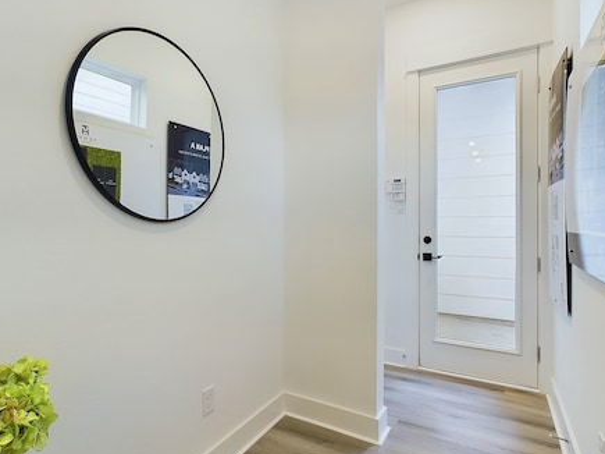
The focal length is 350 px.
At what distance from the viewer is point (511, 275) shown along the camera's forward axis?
2.69 meters

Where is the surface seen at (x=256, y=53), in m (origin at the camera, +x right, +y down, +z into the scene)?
(-0.27, -1.02, 2.00)

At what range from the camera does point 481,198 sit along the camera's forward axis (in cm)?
276

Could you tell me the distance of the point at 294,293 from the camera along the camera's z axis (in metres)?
2.25

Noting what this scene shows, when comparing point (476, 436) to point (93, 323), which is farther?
point (476, 436)

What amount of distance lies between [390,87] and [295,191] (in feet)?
4.81

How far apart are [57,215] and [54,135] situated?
251 millimetres

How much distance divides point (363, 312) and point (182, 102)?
4.81 feet

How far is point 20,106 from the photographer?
98 centimetres

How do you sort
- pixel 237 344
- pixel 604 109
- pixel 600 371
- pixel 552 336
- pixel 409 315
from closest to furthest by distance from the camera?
pixel 604 109, pixel 600 371, pixel 237 344, pixel 552 336, pixel 409 315

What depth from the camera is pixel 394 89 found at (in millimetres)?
2973

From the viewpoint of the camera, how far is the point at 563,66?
1865mm

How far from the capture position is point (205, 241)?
5.44ft

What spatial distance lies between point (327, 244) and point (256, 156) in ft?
2.22

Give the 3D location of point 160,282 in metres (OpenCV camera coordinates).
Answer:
(-0.59, 0.22, 1.42)

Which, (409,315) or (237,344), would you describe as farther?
(409,315)

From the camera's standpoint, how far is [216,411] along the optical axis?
5.68 ft

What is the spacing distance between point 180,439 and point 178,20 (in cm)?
184

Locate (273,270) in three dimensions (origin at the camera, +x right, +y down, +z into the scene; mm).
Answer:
(-187, 268, 2168)

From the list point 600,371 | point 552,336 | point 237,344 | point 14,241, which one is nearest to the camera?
point 14,241

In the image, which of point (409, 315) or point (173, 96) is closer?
point (173, 96)

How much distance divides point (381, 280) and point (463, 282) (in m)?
1.14

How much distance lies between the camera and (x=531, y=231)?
259 centimetres
